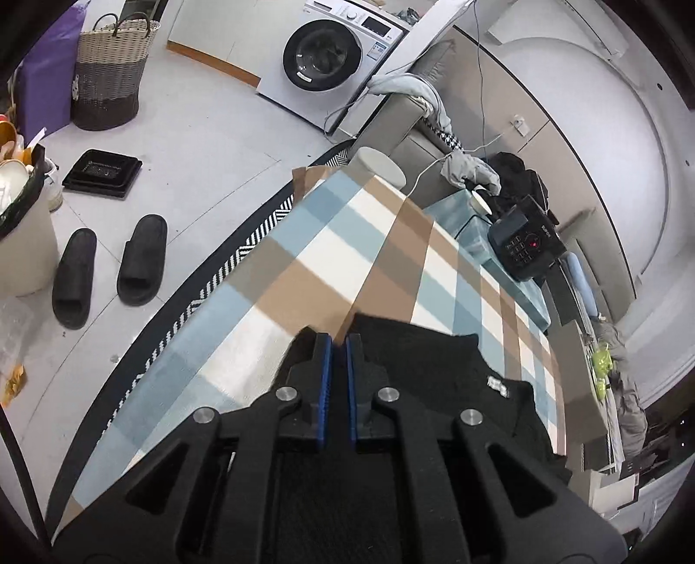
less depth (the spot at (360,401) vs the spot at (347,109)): the spot at (360,401)
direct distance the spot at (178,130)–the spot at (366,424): 150 cm
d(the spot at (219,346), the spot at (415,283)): 25 cm
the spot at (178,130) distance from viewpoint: 105 cm
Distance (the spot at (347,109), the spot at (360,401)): 195 cm
